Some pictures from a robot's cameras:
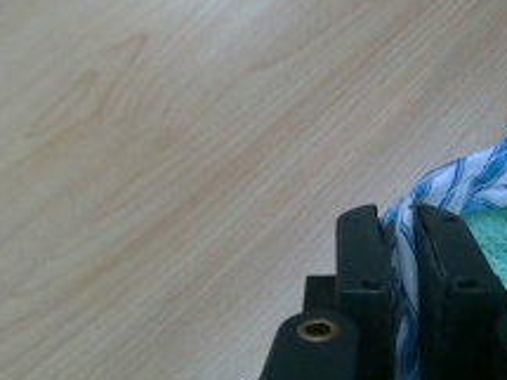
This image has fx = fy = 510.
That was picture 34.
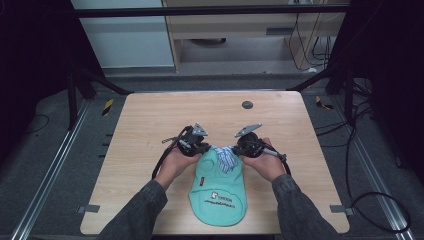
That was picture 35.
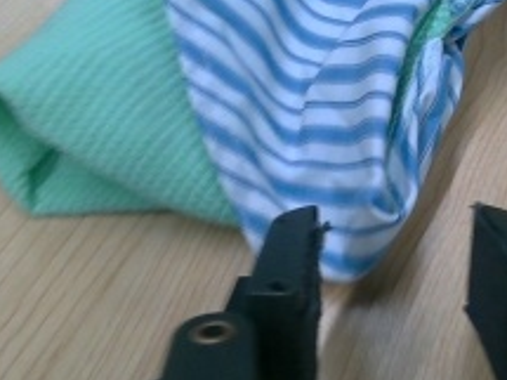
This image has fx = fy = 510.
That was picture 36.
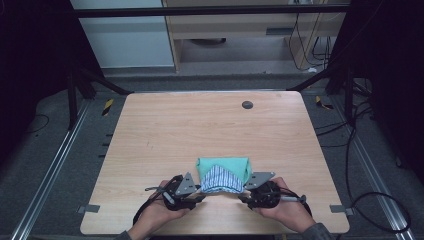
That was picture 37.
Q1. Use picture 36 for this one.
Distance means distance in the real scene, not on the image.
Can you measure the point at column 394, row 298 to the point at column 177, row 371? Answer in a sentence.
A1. The distance is about 3 inches.

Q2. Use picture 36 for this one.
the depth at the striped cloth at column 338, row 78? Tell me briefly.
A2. Close to 5 inches.

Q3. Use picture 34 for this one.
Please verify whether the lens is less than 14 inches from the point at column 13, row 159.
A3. yes

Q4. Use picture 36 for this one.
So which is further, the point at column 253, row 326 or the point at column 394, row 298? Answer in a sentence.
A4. The point at column 394, row 298 is further away.

